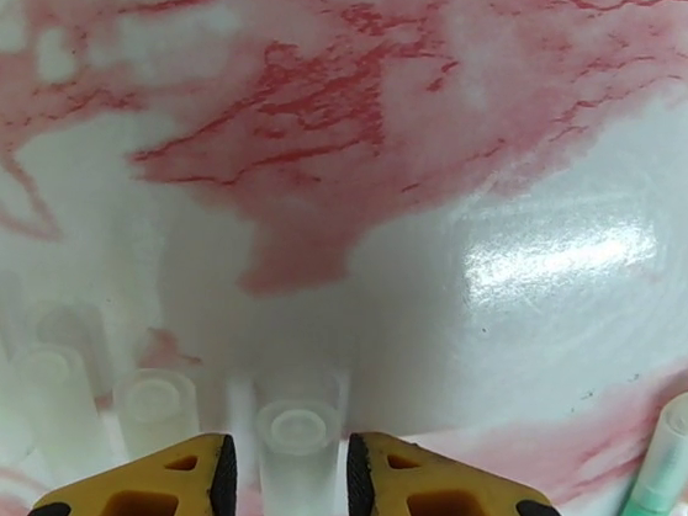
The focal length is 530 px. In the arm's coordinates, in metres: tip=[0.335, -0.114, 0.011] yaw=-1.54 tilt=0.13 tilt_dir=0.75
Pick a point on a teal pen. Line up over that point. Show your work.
Teal pen: at (661, 487)
Where the gripper would land: (305, 453)
Gap right in the picture ~ 0.093 m
Gap up in the picture ~ -0.023 m
Picture right, in the arm's axes = (cos(yaw), sin(yaw)) = (cos(-1.54), sin(-1.54)) = (0.031, -1.000)
Picture up, in the arm's axes = (-sin(yaw), cos(yaw)) = (1.000, 0.031)
Move = gap right * picture right + gap up * picture up = 0.093 * (0.031, -1.000) + (-0.023) * (1.000, 0.031) = (-0.020, -0.094) m
New position = tip + move = (0.335, -0.114) + (-0.020, -0.094) = (0.315, -0.208) m
Distance to move = sqrt((-0.020)**2 + (-0.094)**2) = 0.096 m
Lined up to begin with (within 0.02 m)? 0.096 >= 0.02, so no
